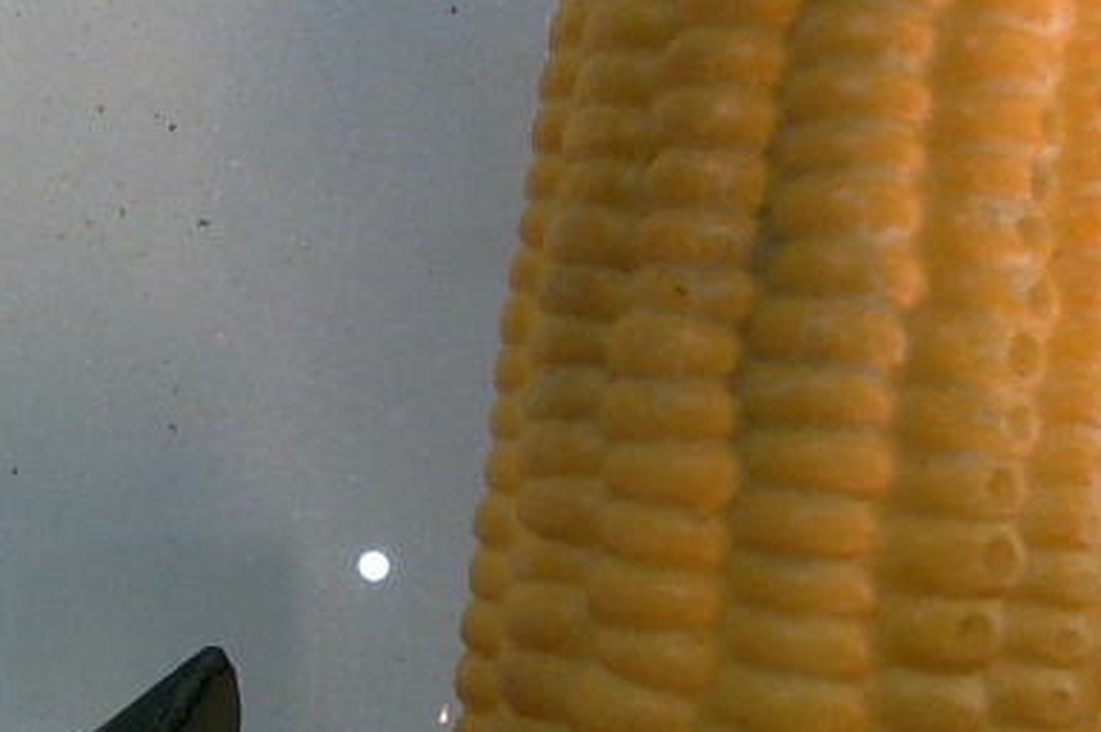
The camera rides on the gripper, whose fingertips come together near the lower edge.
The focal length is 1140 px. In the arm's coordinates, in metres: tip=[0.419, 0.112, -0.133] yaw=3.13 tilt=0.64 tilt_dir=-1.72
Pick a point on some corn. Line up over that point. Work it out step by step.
Corn: at (845, 461)
Spot straight below the gripper: (701, 698)
Gap right in the picture: about 0.001 m
Gap up in the picture: about 0.018 m
Picture right, in the arm's axes = (cos(yaw), sin(yaw)) = (cos(3.13), sin(3.13)) = (-1.000, 0.012)
Picture up, in the arm's axes = (-sin(yaw), cos(yaw)) = (-0.012, -1.000)
Move = gap right * picture right + gap up * picture up = 0.001 * (-1.000, 0.012) + 0.018 * (-0.012, -1.000) = (-0.001, -0.018) m
Goal = tip + move = (0.419, 0.112) + (-0.001, -0.018) = (0.418, 0.094) m
Length of the move = sqrt((-0.001)^2 + (-0.018)^2) = 0.018 m
Lined up already (within 0.02 m)? 0.018 < 0.02, so yes
